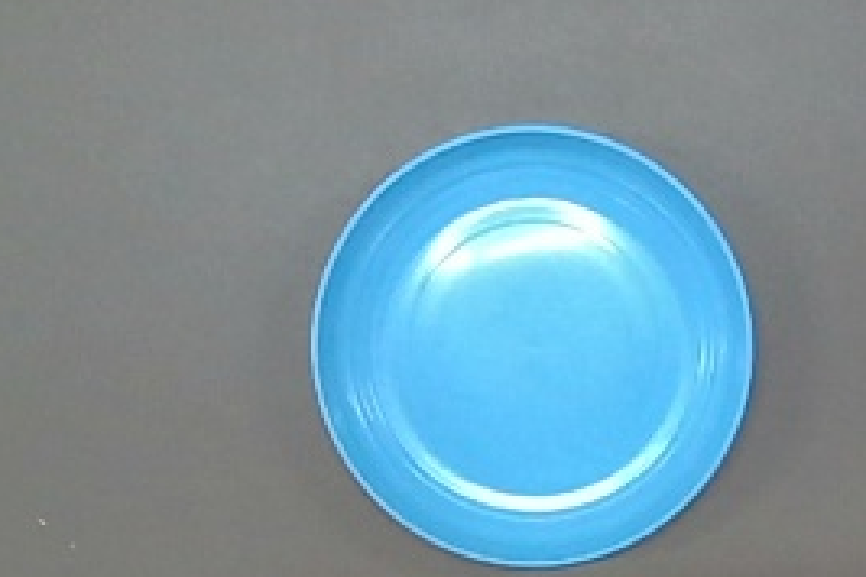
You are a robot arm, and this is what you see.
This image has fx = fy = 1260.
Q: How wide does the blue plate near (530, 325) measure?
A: 20 centimetres
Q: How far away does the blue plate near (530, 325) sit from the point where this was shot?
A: 58 centimetres
